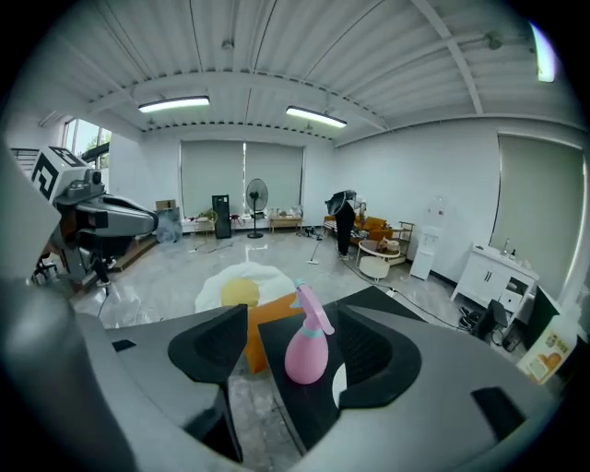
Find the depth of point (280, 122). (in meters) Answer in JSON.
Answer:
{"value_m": 2.78}
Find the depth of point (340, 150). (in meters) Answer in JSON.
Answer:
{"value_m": 3.74}
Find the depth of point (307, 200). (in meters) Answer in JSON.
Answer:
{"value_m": 4.13}
